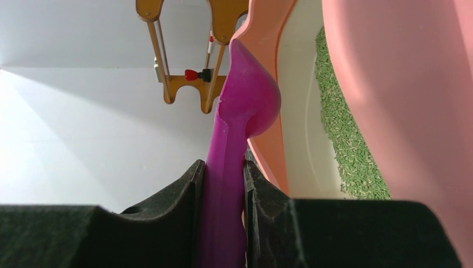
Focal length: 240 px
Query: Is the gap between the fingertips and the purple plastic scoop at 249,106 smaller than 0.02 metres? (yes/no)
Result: No
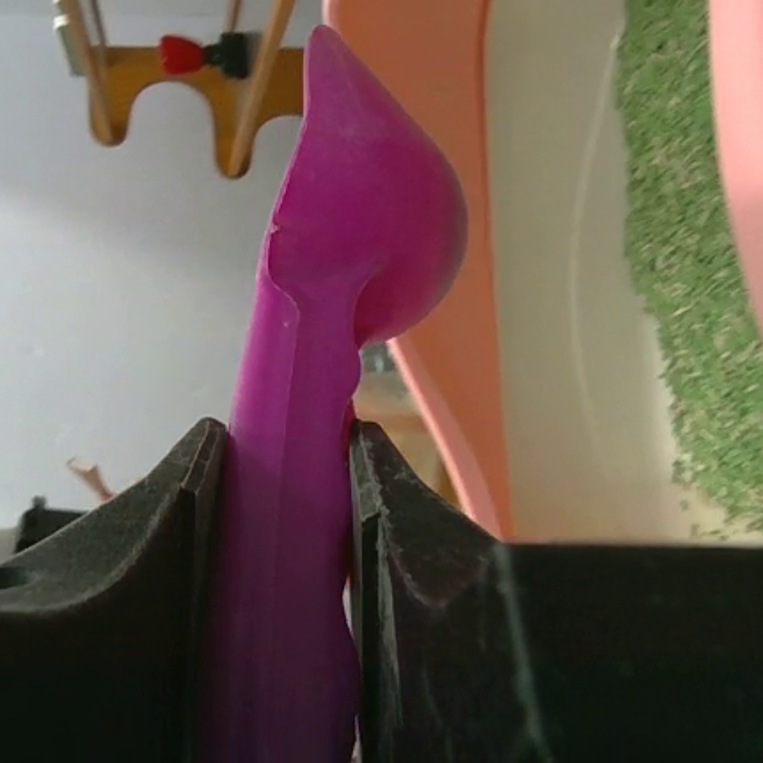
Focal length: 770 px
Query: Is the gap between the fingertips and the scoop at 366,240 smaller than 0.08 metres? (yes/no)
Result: Yes
